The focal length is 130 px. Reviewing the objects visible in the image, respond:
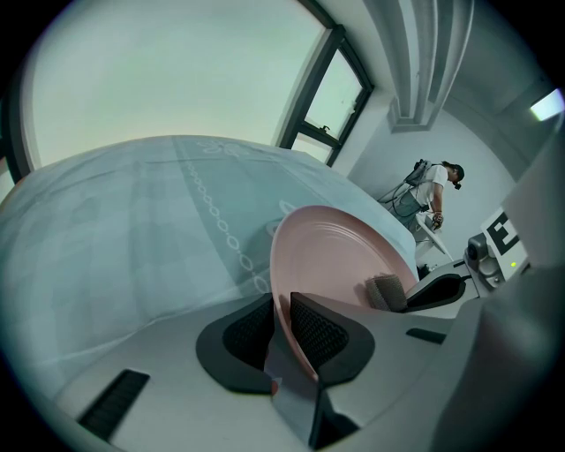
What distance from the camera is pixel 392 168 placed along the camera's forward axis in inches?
64.29

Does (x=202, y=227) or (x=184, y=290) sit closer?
(x=184, y=290)

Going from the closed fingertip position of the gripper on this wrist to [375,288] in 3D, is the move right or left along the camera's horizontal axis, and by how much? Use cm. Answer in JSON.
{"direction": "right", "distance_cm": 11.1}

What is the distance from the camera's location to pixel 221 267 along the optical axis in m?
0.12

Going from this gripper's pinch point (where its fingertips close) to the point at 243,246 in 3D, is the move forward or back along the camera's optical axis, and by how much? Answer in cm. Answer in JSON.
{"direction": "forward", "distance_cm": 3.1}

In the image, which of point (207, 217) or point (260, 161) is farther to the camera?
point (260, 161)

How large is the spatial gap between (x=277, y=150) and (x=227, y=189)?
44.9cm

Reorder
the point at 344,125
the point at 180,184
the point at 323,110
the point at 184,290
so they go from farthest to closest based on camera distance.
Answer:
the point at 344,125 > the point at 323,110 > the point at 180,184 > the point at 184,290

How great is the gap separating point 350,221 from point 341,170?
165.0cm

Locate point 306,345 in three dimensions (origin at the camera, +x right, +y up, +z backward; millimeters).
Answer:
(18, -85, -75)

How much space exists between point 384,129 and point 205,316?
7.596 ft

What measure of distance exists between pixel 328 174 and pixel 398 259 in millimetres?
485

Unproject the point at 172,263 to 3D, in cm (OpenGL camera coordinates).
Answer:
(-9.7, -3.3, -9.8)

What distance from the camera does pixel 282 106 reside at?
77.5 cm

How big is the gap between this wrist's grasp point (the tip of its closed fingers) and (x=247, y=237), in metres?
0.07

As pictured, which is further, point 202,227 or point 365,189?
point 365,189

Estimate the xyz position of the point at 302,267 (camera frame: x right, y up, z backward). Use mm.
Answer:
(23, -45, -142)

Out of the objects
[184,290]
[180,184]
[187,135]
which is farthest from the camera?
[187,135]

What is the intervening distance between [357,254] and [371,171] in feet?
7.33

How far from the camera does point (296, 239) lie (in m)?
0.15

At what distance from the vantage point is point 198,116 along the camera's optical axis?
53.0cm

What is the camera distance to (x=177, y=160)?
8.60 inches

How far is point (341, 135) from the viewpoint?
137.0cm

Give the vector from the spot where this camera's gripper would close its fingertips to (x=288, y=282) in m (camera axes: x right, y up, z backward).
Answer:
(-0.001, -0.001, -0.016)

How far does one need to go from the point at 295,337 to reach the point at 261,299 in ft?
0.14

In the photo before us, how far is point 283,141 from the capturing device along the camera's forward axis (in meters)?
0.96

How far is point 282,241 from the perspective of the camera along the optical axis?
0.14 m
